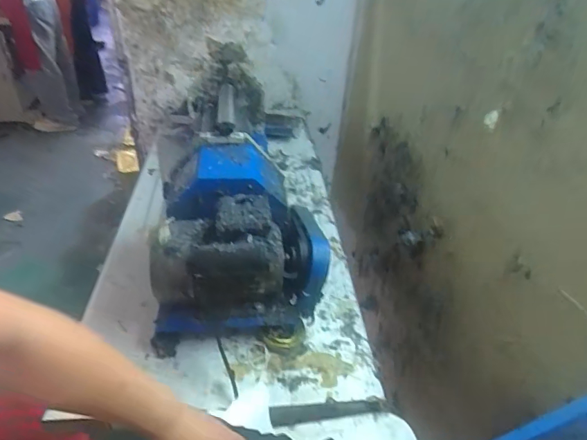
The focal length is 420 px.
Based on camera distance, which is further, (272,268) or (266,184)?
(266,184)

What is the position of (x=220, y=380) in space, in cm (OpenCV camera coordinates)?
(-11.8, 25.9, 68.5)

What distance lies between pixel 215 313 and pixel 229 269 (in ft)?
0.36

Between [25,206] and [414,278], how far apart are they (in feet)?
6.91

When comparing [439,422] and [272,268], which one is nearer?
[272,268]

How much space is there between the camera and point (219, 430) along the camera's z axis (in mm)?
501

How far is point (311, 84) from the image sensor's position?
160.4cm

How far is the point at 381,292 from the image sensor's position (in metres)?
1.27

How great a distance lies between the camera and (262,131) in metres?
1.26

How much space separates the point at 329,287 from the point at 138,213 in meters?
0.52

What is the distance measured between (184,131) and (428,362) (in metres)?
0.95

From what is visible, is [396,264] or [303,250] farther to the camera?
[396,264]

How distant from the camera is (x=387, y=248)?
121.0 centimetres

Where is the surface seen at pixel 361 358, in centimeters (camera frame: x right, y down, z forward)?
(11.6, 23.4, 71.9)

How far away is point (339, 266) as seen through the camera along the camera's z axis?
0.88 meters

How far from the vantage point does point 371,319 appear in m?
1.30

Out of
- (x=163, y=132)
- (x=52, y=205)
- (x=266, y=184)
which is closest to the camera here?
(x=266, y=184)

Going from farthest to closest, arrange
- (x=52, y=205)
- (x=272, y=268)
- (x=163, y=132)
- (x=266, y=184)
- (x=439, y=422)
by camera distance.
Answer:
(x=52, y=205) > (x=163, y=132) > (x=439, y=422) > (x=266, y=184) > (x=272, y=268)

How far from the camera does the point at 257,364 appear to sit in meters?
0.71

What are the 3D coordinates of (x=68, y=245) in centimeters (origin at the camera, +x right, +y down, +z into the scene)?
(-111.3, 12.8, 209.4)

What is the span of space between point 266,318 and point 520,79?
0.56 meters

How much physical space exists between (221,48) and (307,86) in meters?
0.34

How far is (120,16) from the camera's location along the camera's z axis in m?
1.40
